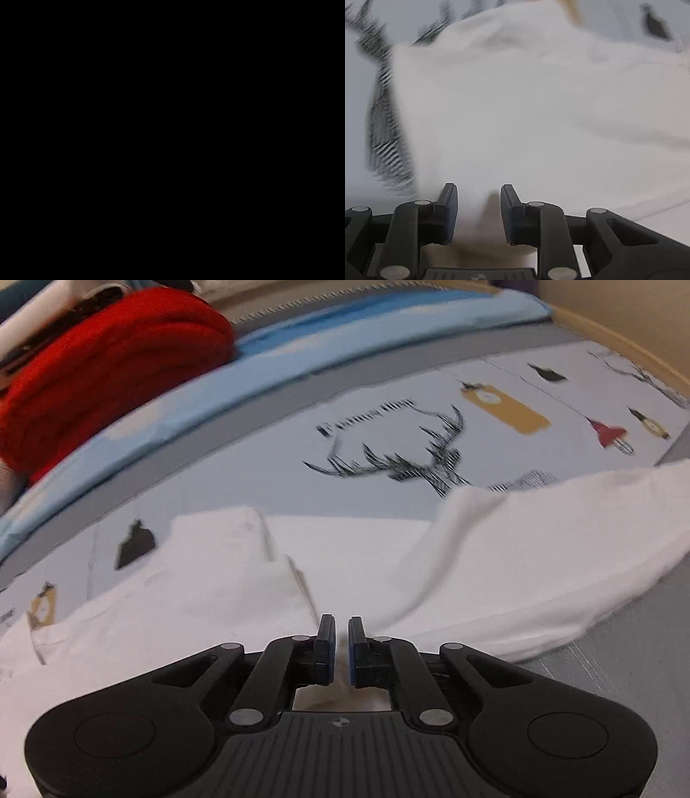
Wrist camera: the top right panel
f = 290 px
- in the picture how much farther away the white garment at pixel 565,110 is than the surface at 453,105
Reply in plain English.
- My estimate is 4cm.
- in the picture how much farther away the surface at 596,149 is than the surface at 456,142
Reply in plain English.
- My estimate is 4cm.
- in the picture how much farther away the surface at 497,89 is than the surface at 349,167
Reply in plain English.
- My estimate is 4cm.
- Depth of the surface at 567,165 from the viewer? Reply in plain English.
- It's roughly 23cm from the lens.
- Estimate the distance that separates the white garment at pixel 565,110 and the surface at 456,142. Reply in plain English.
- 10cm or so.
- How far off is the surface at 428,100 from whoever took this picture? Reply in plain English.
- Looks like 20cm.
- Give an estimate of the distance between the surface at 497,89 and the surface at 349,167. Reply in plain English.
- roughly 12cm
